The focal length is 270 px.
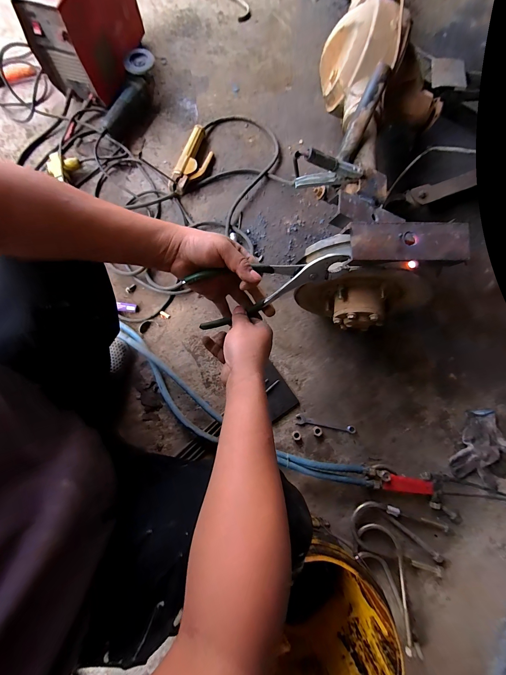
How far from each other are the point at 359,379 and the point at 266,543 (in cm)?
58.0

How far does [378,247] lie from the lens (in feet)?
1.436

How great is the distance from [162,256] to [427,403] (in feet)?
2.440

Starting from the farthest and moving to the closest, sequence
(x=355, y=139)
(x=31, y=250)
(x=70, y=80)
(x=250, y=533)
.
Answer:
(x=70, y=80)
(x=355, y=139)
(x=31, y=250)
(x=250, y=533)

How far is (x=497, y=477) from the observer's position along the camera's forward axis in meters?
0.677

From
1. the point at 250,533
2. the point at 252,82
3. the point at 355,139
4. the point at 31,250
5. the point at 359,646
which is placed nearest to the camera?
the point at 250,533

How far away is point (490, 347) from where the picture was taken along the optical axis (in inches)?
28.70

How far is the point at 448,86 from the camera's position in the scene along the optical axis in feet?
2.260

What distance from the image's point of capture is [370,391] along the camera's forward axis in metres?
0.727

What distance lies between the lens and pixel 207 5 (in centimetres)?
97.4

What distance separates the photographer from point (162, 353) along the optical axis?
73.7 centimetres

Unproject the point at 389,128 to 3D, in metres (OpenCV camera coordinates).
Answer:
(0.439, -0.675, 0.873)

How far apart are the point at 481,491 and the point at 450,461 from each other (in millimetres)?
82

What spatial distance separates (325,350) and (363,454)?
279 millimetres

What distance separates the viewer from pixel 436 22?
99.2 centimetres

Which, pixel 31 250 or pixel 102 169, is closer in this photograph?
pixel 31 250

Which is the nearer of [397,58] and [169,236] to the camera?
[169,236]

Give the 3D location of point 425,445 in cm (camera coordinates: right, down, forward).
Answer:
(44.8, 28.0, 70.4)

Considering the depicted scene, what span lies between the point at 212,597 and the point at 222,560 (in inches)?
0.94

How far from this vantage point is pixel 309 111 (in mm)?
873

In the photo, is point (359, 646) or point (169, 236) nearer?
point (169, 236)

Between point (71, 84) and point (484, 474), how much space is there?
159.9 cm

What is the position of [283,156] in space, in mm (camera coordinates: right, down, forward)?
(96, -577, 864)
